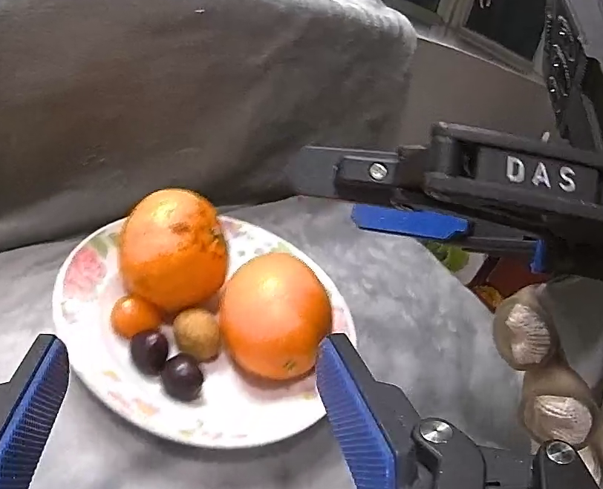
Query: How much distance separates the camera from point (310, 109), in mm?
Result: 392 mm
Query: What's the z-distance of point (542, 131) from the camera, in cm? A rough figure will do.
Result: 94 cm
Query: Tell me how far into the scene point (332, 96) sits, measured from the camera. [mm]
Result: 403 mm
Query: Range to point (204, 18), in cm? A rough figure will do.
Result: 27 cm
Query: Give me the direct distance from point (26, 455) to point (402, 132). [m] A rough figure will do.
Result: 0.54 m
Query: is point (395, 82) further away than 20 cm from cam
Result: yes
